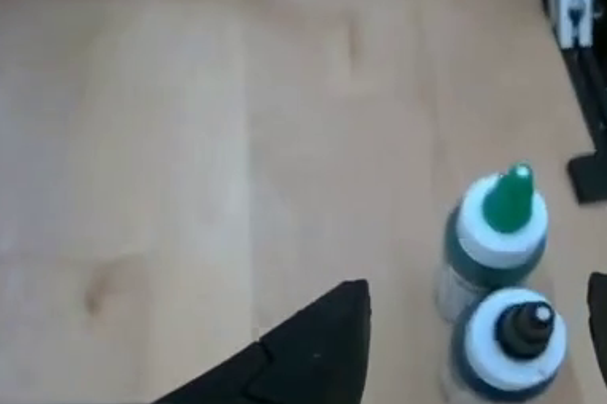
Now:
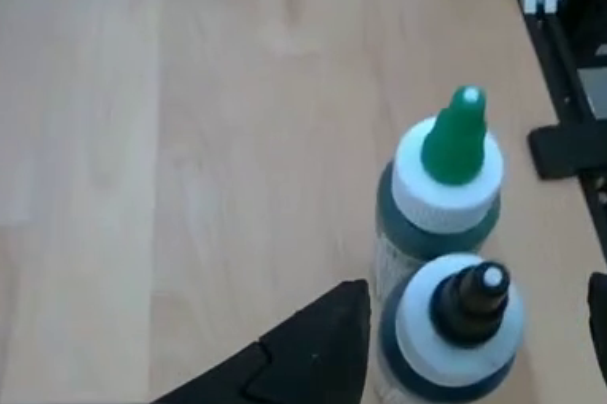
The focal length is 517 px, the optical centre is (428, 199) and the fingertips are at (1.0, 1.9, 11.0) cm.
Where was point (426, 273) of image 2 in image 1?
[490, 302]
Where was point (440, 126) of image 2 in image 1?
[499, 189]
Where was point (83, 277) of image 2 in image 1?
[197, 295]
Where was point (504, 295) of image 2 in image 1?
[551, 323]
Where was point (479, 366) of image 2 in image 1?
[530, 375]
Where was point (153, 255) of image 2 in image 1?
[250, 276]
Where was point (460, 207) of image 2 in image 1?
[513, 250]
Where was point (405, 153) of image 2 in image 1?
[469, 206]
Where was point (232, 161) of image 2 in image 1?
[310, 195]
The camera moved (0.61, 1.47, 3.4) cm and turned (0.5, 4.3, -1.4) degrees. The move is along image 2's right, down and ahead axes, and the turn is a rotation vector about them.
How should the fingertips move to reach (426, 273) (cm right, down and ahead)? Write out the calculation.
Match in image 1: (490, 302)
Lens distortion: small
With the camera's turn undone = (490, 302) rotated by (-0.5, -4.3, 1.4) degrees = (448, 307)
Shift in y = 307 − 273 = 34 px
Pixels from centre = 307 − 199 = 108 px
Depth = (focal length × move down − pixels from centre × move ahead) ÷ shift = (517 × 1.47 − 108 × 3.4) ÷ 34 = (759.99 − 367.2) ÷ 34 = 392.79 ÷ 34 = 11.6 cm
Right of the camera = (x − centre x) × depth ÷ focal length = (426 − 428) × 11.6 ÷ 517 = 0.0 cm
Down from the camera = (y − centre y) × depth ÷ focal length = (273 − 199) × 11.6 ÷ 517 = 1.7 cm
From the fingertips = (right, down, depth) − fingertips = (0.0, 1.7, 11.6) − (1.0, 1.9, 11.0) = (-1.0, -0.2, 0.6) cm
Between the fingers? maybe
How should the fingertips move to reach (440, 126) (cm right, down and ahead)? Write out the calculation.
Match in image 1: (499, 189)
Lens distortion: small
With the camera's turn undone = (499, 189) rotated by (-0.5, -4.3, 1.4) degrees = (460, 195)
Shift in y = 195 − 126 = 69 px
Pixels from centre = 195 − 199 = -4 px
Depth = (focal length × move down − pixels from centre × move ahead) ÷ shift = (517 × 1.47 − (-4) × 3.4) ÷ 69 = (759.99 − (-13.6)) ÷ 69 = 773.59 ÷ 69 = 11.2 cm
Right of the camera = (x − centre x) × depth ÷ focal length = (440 − 428) × 11.2 ÷ 517 = 0.3 cm
Down from the camera = (y − centre y) × depth ÷ focal length = (126 − 199) × 11.2 ÷ 517 = -1.6 cm
From the fingertips = (right, down, depth) − fingertips = (0.3, -1.6, 11.2) − (1.0, 1.9, 11.0) = (-0.7, -3.5, 0.2) cm
Between the fingers? no
